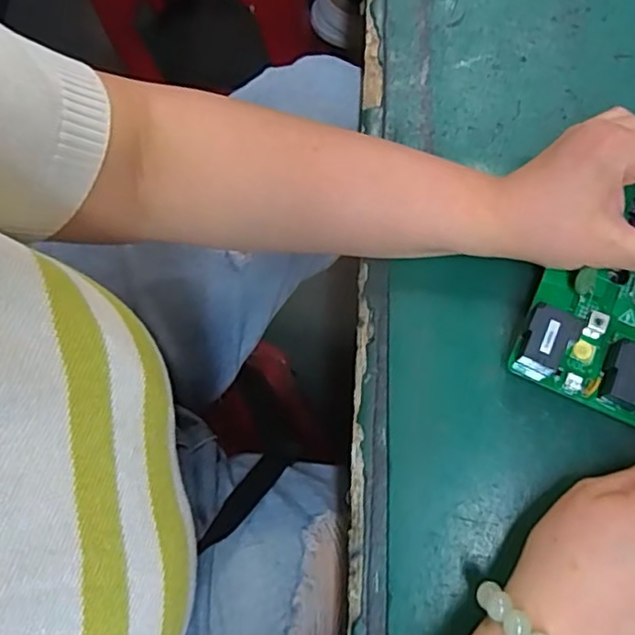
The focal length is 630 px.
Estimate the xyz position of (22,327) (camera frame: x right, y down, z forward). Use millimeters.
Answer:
(-105, 3, 247)

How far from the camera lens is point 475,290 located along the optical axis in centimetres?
36.9

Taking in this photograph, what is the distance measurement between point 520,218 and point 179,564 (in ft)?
0.76

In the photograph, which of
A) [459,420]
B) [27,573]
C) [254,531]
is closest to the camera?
[27,573]

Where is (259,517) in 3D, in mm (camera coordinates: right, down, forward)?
(-41, 154, 512)

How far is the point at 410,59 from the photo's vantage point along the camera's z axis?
418mm

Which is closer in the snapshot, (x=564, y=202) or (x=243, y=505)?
(x=564, y=202)

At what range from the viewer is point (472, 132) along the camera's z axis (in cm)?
40.2

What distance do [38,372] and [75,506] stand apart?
0.05 metres

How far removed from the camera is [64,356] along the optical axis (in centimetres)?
26.2

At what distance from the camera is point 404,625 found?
33.2cm

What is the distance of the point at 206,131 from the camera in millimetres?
329

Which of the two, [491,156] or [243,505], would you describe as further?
[243,505]

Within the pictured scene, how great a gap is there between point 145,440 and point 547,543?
0.611 ft

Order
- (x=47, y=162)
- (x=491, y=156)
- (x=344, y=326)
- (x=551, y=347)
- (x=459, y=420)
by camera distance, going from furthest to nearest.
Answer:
(x=344, y=326) → (x=491, y=156) → (x=459, y=420) → (x=551, y=347) → (x=47, y=162)

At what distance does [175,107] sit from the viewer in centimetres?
33.3

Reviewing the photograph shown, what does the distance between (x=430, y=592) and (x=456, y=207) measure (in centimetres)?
20.5

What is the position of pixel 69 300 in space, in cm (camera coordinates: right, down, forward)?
(-9.8, -0.8, 27.0)

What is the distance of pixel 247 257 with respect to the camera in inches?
18.87

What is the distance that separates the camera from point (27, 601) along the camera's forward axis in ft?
0.74

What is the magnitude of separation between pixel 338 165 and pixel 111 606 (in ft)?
0.73
